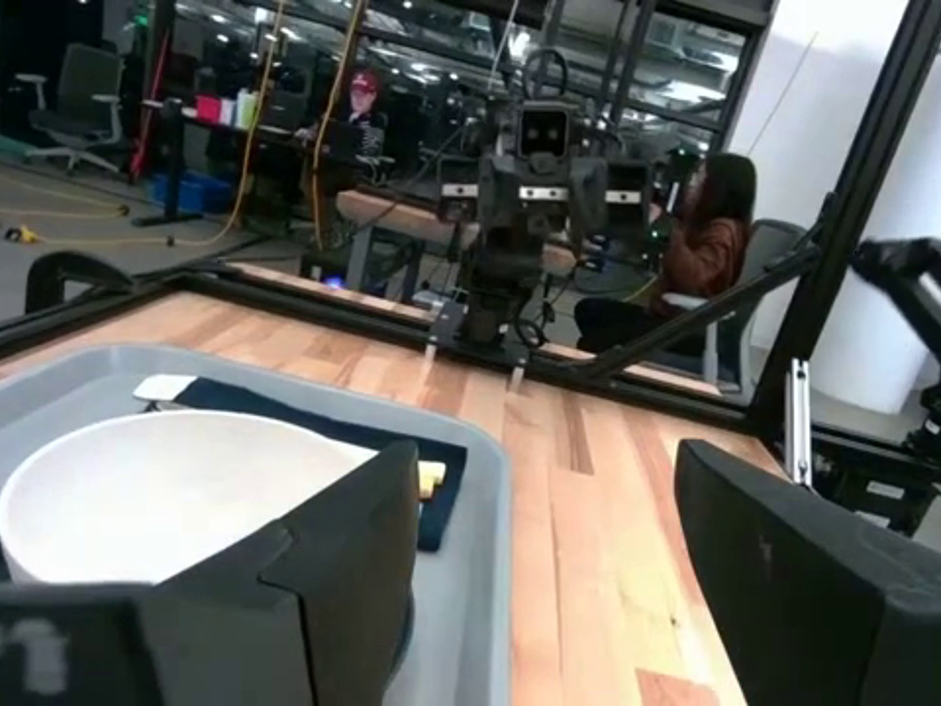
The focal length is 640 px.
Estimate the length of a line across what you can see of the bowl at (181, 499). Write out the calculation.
Physical span ≈ 15.2 cm
Edge pixels: (0, 539), (341, 441)
Span in the image = √((341 - 0)² + (539 - 441)²) = 355 px
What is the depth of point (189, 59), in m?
3.877
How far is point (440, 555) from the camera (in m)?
0.405
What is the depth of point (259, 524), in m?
0.332
